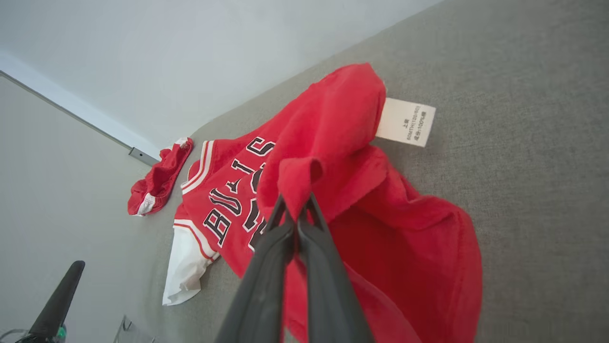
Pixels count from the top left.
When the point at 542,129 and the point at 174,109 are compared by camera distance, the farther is the point at 174,109.
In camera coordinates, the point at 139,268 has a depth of forty-four centimetres.
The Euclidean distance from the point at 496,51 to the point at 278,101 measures twenty-eight centimetres.
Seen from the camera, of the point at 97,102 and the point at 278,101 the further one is the point at 97,102.
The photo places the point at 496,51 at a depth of eighteen centimetres.
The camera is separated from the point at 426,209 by fifteen centimetres.
